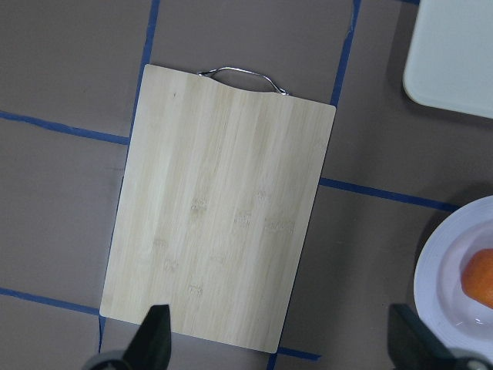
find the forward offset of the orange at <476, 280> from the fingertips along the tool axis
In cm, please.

27.3 cm

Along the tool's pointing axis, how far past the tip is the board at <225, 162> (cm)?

29.7 cm

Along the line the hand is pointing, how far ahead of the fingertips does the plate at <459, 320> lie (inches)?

11.2 in

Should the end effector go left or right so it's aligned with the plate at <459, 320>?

Right

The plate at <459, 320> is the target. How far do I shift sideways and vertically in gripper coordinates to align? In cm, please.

Right by 25.7 cm / down by 14.8 cm

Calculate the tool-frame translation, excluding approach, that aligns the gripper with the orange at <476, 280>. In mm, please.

Right by 267 mm / down by 91 mm

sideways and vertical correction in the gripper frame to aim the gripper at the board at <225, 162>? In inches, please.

Left by 1.7 in / up by 2.2 in

